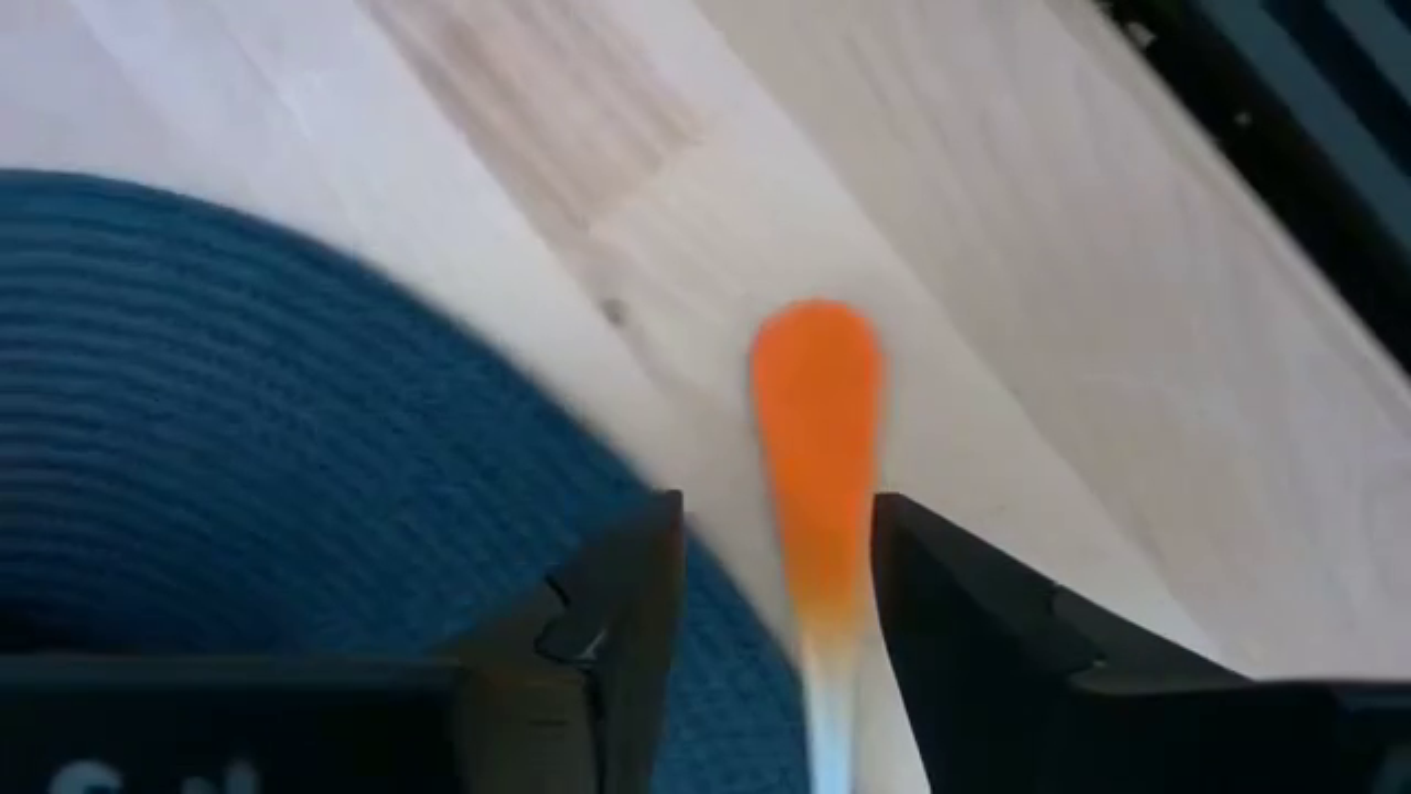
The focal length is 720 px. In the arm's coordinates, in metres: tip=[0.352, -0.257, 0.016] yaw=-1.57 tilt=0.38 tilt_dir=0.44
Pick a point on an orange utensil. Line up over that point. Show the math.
Orange utensil: at (816, 360)
Going straight down, the gripper lands at: (789, 504)
Offset right in the image ≈ 0.005 m
Offset up in the image ≈ 0.027 m
Image right, in the arm's axes = (cos(yaw), sin(yaw)) = (cos(-1.57), sin(-1.57)) = (0.001, -1.000)
Image up, in the arm's axes = (-sin(yaw), cos(yaw)) = (1.000, 0.001)
Move = offset right × image right + offset up × image up = 0.005 × (0.001, -1.000) + 0.027 × (1.000, 0.001) = (0.027, -0.005) m
Goal = tip + move = (0.352, -0.257) + (0.027, -0.005) = (0.379, -0.262) m
Length of the move = √(0.027² + (-0.005)²) = 0.027 m
Lined up before the move (within 0.02 m)? 0.027 ≥ 0.02, so no
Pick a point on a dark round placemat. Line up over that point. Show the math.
Dark round placemat: at (300, 481)
Going straight down, the gripper lands at: (789, 504)
Offset right in the image ≈ -0.101 m
Offset up in the image ≈ 0.003 m
Image right, in the arm's axes = (cos(yaw), sin(yaw)) = (cos(-1.57), sin(-1.57)) = (0.001, -1.000)
Image up, in the arm's axes = (-sin(yaw), cos(yaw)) = (1.000, 0.001)
Move = offset right × image right + offset up × image up = -0.101 × (0.001, -1.000) + 0.003 × (1.000, 0.001) = (0.003, 0.101) m
Goal = tip + move = (0.352, -0.257) + (0.003, 0.101) = (0.355, -0.156) m
Length of the move = √(0.003² + 0.101²) = 0.101 m
Lined up before the move (within 0.02 m)? 0.101 ≥ 0.02, so no
